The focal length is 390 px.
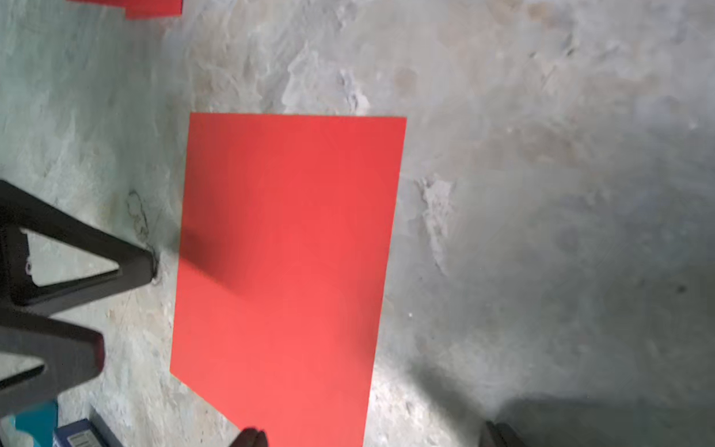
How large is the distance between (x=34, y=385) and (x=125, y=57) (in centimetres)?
16.2

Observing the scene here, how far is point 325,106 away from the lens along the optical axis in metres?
0.132

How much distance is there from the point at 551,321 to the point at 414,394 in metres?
0.044

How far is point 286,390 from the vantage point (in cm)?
14.3

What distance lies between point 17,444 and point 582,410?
1.593 feet

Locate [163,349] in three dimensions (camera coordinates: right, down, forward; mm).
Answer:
(-97, 59, 195)

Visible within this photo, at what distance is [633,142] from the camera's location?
82 millimetres

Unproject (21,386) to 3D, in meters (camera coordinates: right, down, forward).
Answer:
(-0.118, 0.053, 0.137)

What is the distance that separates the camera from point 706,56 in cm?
7.5

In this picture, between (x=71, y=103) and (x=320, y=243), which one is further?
(x=71, y=103)

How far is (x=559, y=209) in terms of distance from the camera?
0.090 meters

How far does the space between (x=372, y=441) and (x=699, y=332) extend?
0.090 metres

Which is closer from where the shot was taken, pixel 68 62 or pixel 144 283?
pixel 144 283

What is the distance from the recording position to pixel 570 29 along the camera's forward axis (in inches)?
3.49

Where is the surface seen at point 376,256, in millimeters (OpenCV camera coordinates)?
(6, 10, 120)

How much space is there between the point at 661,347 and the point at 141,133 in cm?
23.0

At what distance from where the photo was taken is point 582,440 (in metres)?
0.087

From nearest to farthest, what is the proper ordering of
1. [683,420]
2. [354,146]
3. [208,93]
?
[683,420] → [354,146] → [208,93]

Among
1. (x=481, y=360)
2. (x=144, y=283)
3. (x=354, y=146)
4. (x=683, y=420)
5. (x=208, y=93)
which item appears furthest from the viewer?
(x=144, y=283)

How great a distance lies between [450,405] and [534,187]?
59mm

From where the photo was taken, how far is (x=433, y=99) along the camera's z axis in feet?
0.356

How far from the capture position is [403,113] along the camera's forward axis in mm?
114

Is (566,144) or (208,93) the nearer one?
(566,144)
